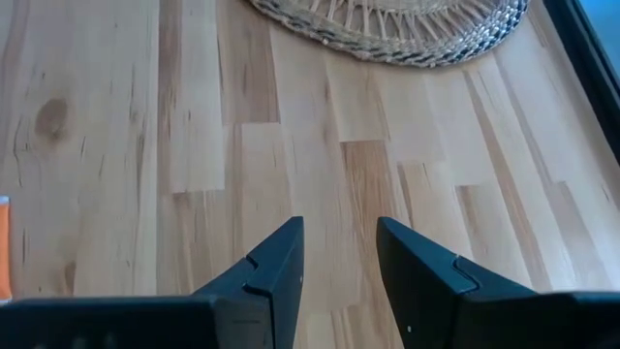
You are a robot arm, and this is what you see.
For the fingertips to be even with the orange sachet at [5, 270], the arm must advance 0.048 metres.
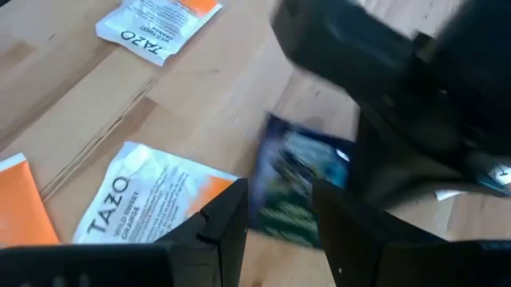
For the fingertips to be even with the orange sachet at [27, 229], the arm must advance 0.018 metres.
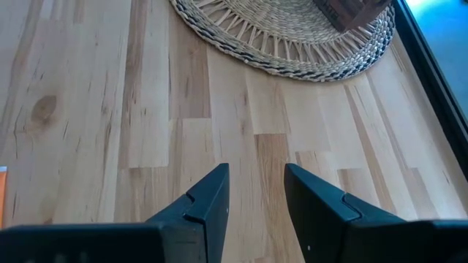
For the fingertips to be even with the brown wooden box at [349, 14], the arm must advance 0.274 metres.
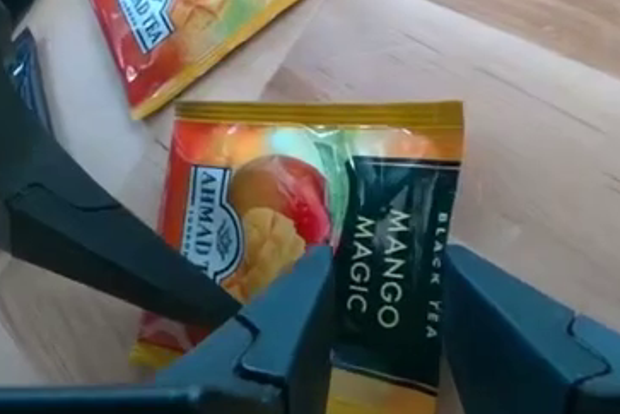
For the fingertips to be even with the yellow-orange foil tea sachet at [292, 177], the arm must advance 0.022 metres.
